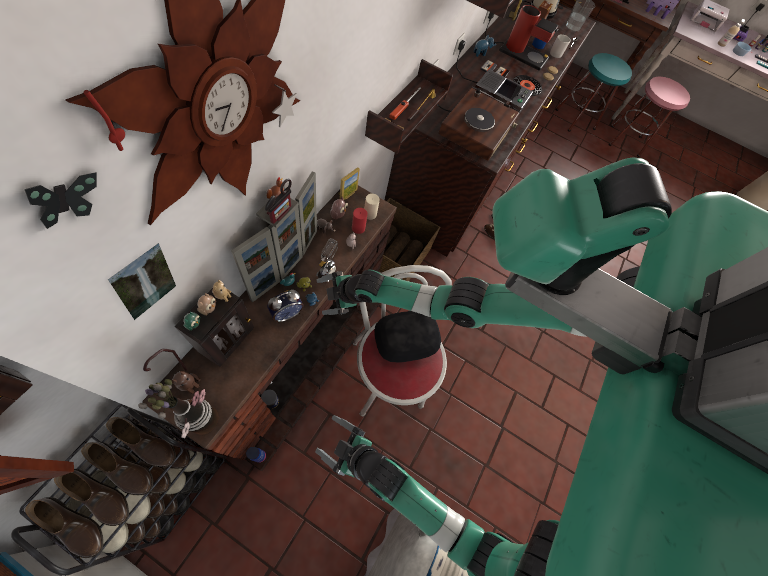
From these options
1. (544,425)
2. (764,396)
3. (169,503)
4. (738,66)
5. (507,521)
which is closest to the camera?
(764,396)

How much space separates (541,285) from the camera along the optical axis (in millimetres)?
348

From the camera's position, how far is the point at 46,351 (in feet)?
2.556

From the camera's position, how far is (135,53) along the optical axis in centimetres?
61.5

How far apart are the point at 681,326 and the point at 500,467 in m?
1.926

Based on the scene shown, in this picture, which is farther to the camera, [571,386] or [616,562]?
[571,386]

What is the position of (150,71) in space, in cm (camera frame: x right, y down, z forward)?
(-38.6, -35.8, 64.0)

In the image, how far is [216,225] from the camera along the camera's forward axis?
104.9 cm

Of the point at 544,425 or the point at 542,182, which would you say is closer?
the point at 542,182

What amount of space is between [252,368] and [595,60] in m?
3.322

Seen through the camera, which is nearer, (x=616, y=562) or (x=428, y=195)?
(x=616, y=562)

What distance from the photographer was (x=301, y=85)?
3.422 ft

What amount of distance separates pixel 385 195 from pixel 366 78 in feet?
3.523

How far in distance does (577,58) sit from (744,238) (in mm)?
4224

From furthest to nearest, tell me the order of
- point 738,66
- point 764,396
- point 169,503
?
point 738,66 → point 169,503 → point 764,396

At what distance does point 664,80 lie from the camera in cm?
296.7

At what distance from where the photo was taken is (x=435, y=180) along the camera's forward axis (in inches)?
82.35

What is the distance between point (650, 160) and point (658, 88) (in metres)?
0.598

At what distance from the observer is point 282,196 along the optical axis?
1107 millimetres

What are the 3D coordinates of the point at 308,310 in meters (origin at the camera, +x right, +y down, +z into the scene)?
(-0.275, 0.082, 1.412)

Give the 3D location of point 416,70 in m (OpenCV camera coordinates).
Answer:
(0.145, -0.969, 1.725)

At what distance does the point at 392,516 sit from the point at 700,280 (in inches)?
68.25

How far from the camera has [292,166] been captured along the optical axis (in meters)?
1.232
